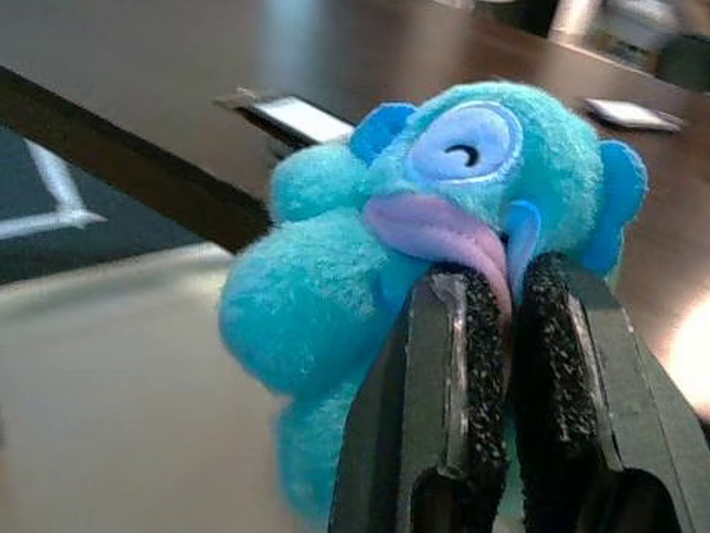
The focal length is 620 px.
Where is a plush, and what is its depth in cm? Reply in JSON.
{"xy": [487, 176], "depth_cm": 10.4}
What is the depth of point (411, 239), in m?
0.104
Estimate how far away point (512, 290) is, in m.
0.098
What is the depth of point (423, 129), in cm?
12.2
